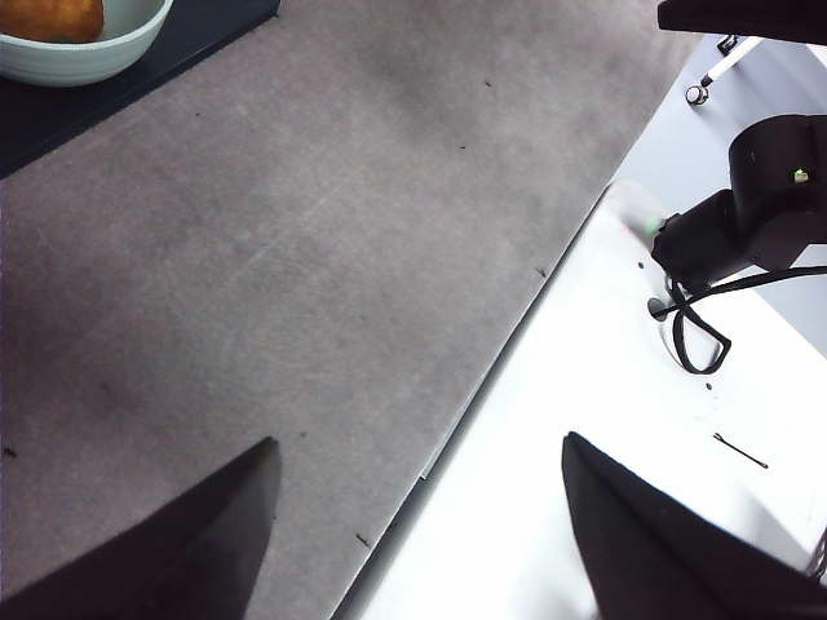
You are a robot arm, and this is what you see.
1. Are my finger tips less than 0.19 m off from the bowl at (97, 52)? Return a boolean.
false
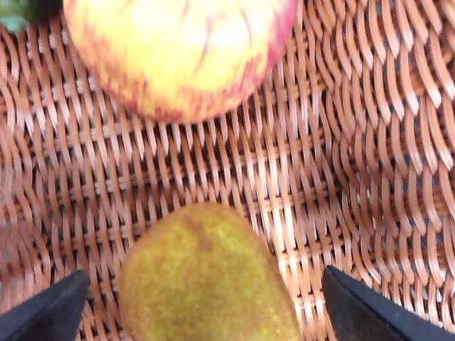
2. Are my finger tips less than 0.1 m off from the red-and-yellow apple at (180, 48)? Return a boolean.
true
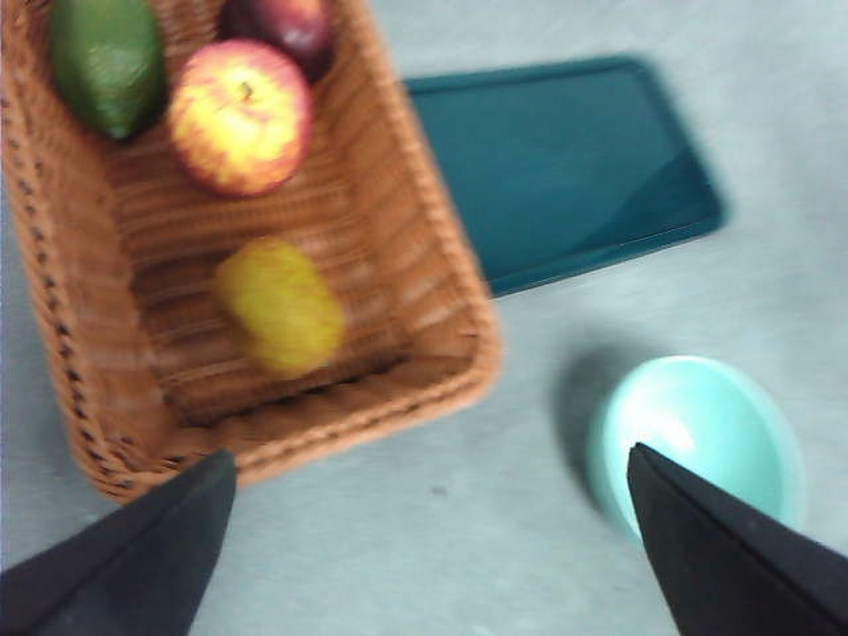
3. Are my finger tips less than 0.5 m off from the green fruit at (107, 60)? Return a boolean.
true
